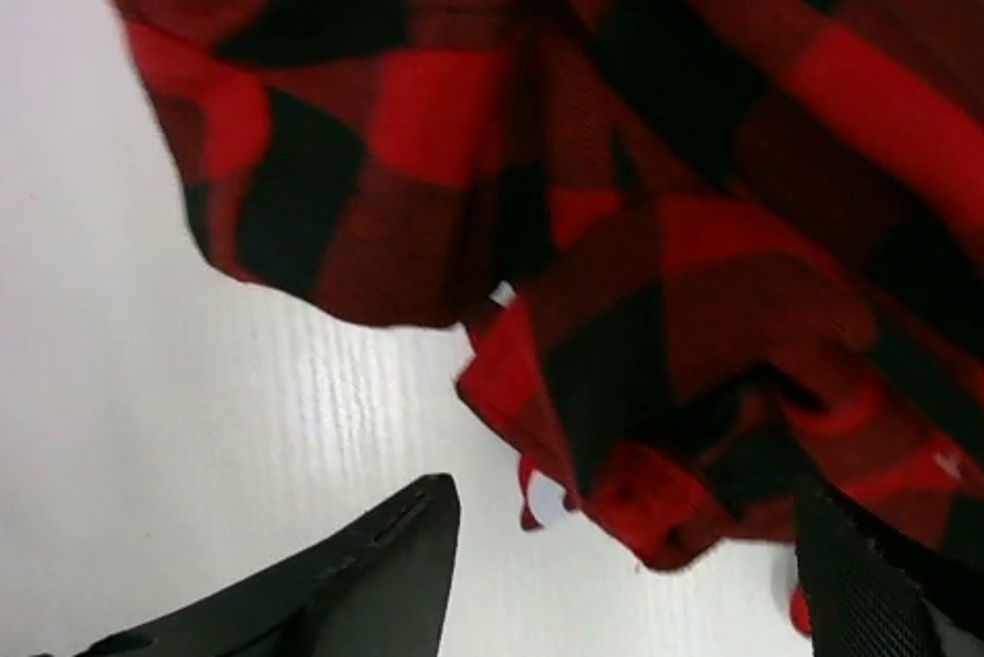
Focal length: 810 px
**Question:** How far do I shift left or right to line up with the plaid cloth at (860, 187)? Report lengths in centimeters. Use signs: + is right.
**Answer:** +4.5

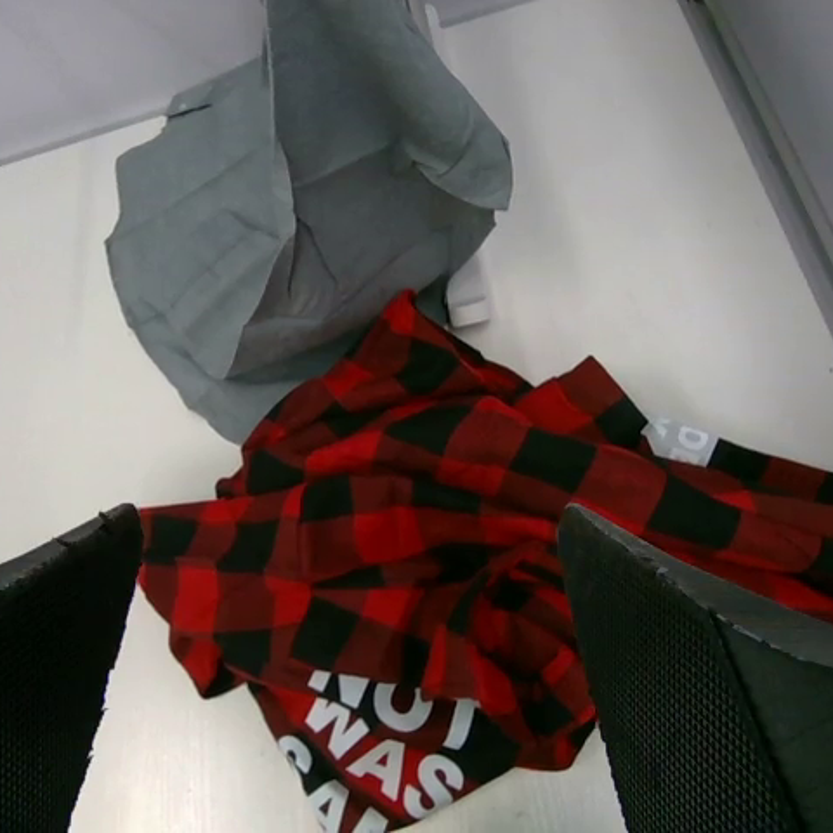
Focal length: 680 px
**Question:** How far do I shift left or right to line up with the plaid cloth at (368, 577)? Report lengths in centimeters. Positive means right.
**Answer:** +0.8

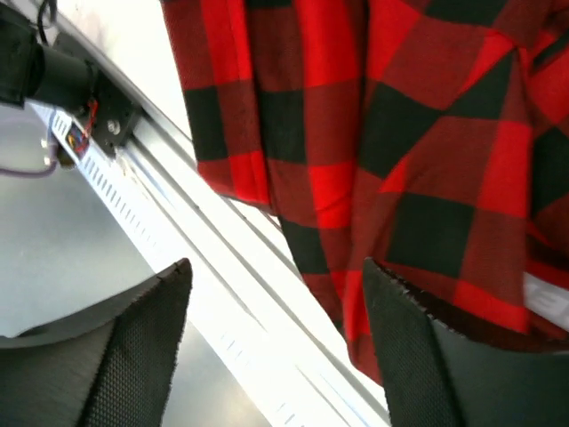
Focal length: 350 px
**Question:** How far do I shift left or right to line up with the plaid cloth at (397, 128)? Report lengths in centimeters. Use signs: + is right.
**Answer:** +5.9

